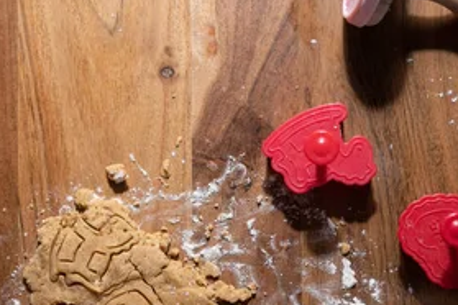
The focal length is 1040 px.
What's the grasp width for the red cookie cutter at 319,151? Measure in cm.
Maybe 6.5 cm.
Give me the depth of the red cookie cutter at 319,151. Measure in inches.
Depth: 23.7 in.
